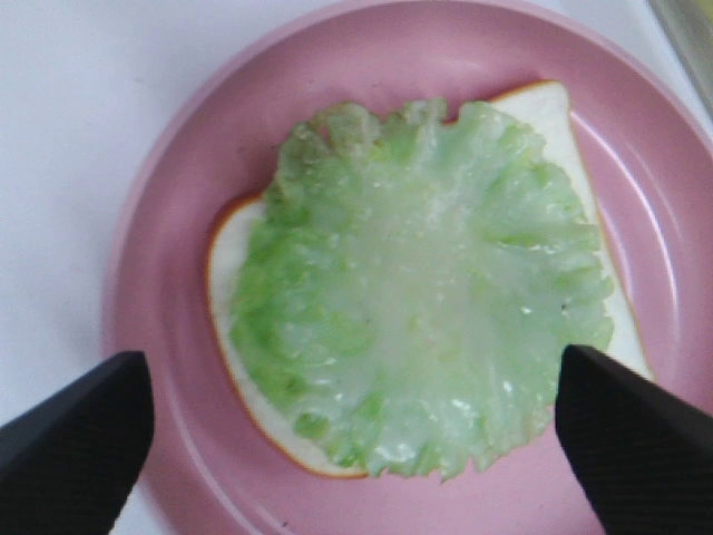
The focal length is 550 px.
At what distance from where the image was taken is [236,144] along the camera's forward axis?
0.558 ft

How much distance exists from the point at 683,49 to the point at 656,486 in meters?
0.189

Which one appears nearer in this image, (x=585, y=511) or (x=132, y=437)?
(x=132, y=437)

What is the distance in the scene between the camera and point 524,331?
171 millimetres

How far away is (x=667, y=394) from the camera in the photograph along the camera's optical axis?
0.096 meters

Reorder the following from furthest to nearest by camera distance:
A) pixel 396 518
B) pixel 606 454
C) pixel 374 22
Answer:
1. pixel 396 518
2. pixel 374 22
3. pixel 606 454

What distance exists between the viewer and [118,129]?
0.178m

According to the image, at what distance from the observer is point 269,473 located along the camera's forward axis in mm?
179

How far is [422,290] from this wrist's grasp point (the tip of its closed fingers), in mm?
52

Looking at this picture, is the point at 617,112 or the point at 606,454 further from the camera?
the point at 617,112

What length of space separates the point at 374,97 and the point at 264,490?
13.1cm

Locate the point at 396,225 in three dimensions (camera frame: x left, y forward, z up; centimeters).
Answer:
(-1.3, 16.5, 0.5)

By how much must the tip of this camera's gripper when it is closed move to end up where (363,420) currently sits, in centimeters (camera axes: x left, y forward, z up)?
(-0.3, 4.5, -2.2)

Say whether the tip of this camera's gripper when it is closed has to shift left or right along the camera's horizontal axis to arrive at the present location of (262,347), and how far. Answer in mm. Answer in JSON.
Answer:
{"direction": "left", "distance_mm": 27}

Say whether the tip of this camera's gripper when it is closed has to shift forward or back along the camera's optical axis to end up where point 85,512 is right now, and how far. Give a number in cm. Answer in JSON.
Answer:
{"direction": "back", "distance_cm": 2.8}

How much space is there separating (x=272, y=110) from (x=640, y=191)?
13.3 cm

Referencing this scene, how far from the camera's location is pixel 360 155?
165mm

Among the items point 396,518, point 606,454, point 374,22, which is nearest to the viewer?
point 606,454

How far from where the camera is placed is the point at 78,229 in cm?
17.6

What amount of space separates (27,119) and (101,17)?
40mm

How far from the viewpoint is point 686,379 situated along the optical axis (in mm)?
202

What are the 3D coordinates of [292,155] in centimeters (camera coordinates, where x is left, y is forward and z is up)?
(1.8, 16.3, 2.6)

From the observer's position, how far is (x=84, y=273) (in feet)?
0.581

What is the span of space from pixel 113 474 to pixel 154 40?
5.30 inches

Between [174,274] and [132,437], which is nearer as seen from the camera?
[132,437]

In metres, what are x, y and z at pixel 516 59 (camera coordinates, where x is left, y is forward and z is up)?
(-0.053, 0.181, 0.060)

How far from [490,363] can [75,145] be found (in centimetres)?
14.7
